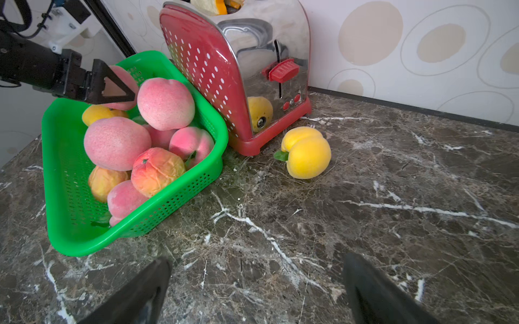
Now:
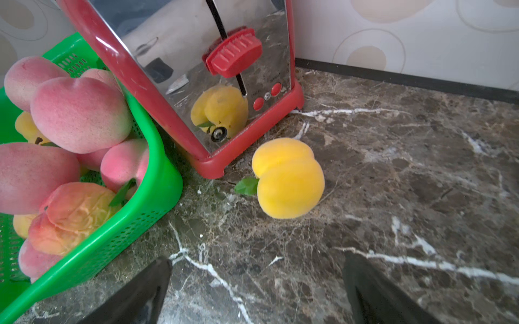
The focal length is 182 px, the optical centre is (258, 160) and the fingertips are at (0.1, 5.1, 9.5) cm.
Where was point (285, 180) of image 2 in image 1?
[308, 148]
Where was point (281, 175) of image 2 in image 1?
[306, 144]
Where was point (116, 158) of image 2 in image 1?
[186, 134]
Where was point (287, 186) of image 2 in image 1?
[310, 152]
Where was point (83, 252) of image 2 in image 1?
[171, 191]
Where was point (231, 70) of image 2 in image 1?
[283, 78]
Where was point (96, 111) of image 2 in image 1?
[182, 100]
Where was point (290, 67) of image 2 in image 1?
[305, 86]
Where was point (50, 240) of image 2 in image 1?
[152, 178]
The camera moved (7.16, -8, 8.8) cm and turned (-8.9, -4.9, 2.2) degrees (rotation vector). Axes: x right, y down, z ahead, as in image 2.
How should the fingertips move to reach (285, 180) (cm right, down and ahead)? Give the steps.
Same point in image 1: (308, 148)
Lens distortion: small
Without the rotation = (308, 148) rotated by (8.9, 4.9, -2.2) degrees = (326, 116)
Shift in y = 116 − 180 = -64 px
Pixels from centre = 116 − 160 = -44 px
Depth = (focal length × move down − pixels from centre × move ahead) / shift = (182 × (-8) − (-44) × 8.8) / (-64) = (-1456 − (-387.2)) / (-64) = -1068.8 / (-64) = 16.7 cm
Right of the camera = (x − centre x) × depth / focal length = (285 − 258) × 16.7 / 182 = 2.5 cm
Down from the camera = (y − centre y) × depth / focal length = (180 − 160) × 16.7 / 182 = 1.8 cm
From the fingertips = (right, down, depth) − fingertips = (2.5, 1.8, 16.7) − (0.1, 5.1, 9.5) = (2.4, -3.3, 7.2) cm
Between the fingers? no
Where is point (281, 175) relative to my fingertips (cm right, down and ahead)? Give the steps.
Same point in image 1: (306, 144)
Lens distortion: small
Without the rotation = (306, 144) rotated by (8.9, 4.9, -2.2) degrees = (323, 112)
Shift in y = 112 − 175 = -63 px
Pixels from centre = 112 − 160 = -48 px
Depth = (focal length × move down − pixels from centre × move ahead) / shift = (182 × (-8) − (-48) × 8.8) / (-63) = (-1456 − (-422.4)) / (-63) = -1033.6 / (-63) = 16.4 cm
Right of the camera ≈ 2.1 cm
Down from the camera ≈ 1.2 cm
From the fingertips = (right, down, depth) − fingertips = (2.1, 1.2, 16.4) − (0.1, 5.1, 9.5) = (2.0, -3.9, 6.9) cm
Between the fingers? no
